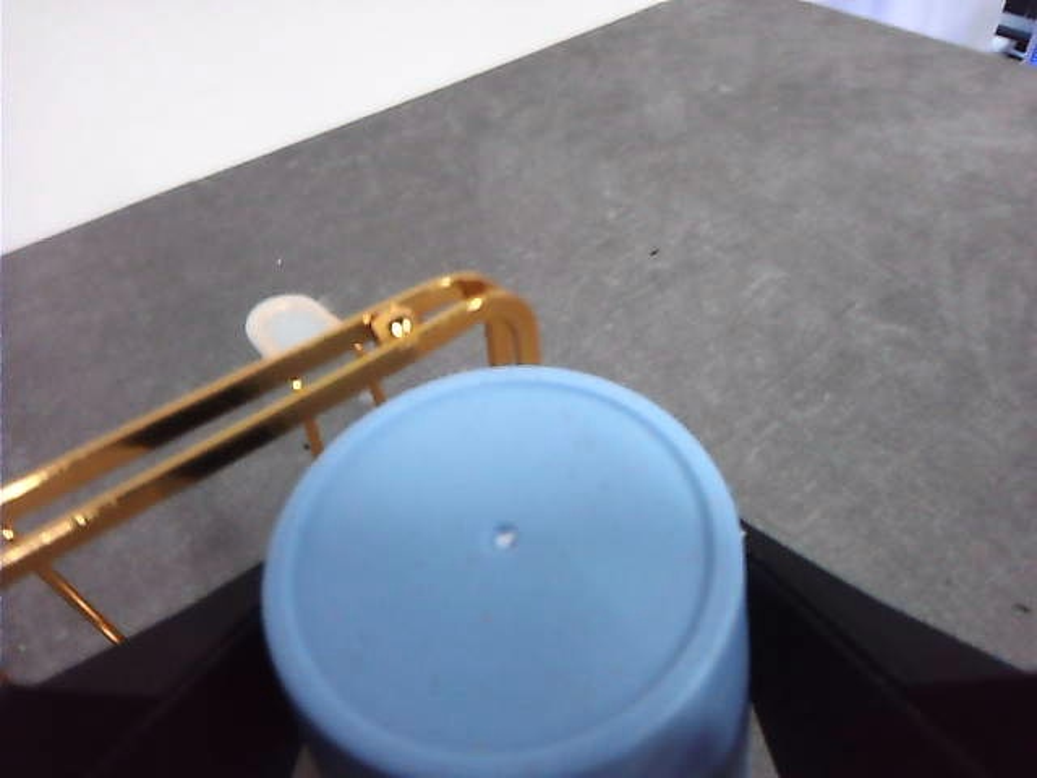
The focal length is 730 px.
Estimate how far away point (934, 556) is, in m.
0.282
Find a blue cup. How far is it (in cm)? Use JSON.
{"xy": [506, 574], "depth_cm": 8.4}
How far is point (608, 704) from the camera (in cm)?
7.4
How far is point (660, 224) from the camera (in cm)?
44.9
